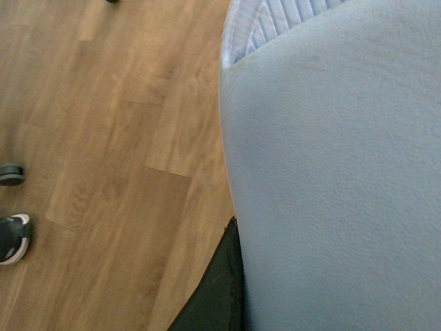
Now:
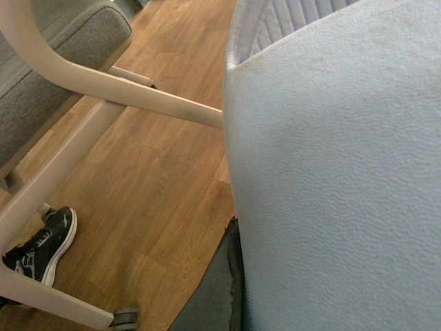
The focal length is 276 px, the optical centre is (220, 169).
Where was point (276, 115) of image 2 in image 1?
moved
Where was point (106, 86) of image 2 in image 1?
out of view
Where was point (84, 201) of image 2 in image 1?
out of view
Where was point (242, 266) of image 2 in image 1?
on the gripper
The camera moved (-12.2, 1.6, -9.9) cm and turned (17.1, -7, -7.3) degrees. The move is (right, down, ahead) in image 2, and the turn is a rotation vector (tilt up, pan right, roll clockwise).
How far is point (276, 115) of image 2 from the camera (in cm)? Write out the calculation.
In image 1: it moved, so can't triangulate
Estimated depth ≈ 6.3 cm
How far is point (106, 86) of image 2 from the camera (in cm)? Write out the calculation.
In image 1: out of view, so can't triangulate
Estimated depth ≈ 35.4 cm
